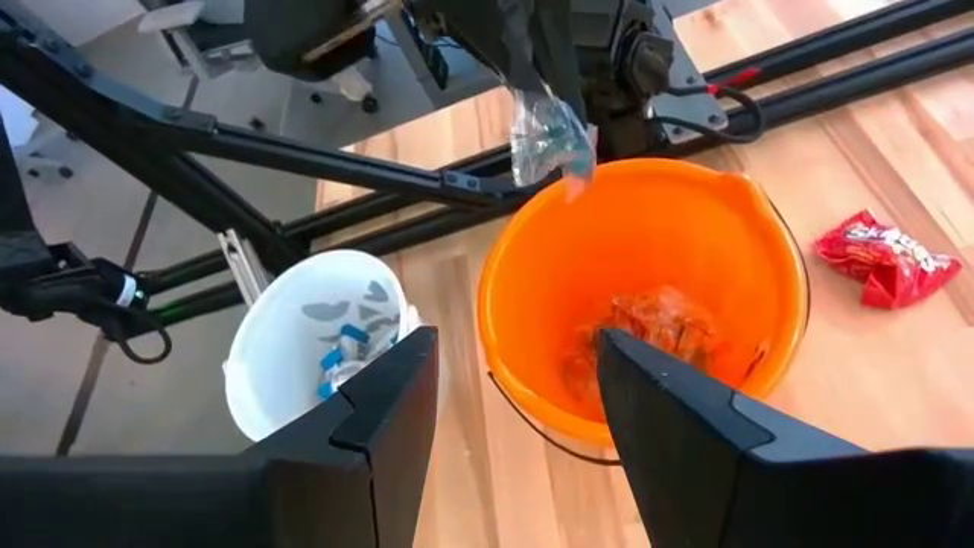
Direction to move the gripper sideways, away from the red packet: left.
Measured against the red packet, the white bucket at (340, 289) falls to the left in the image.
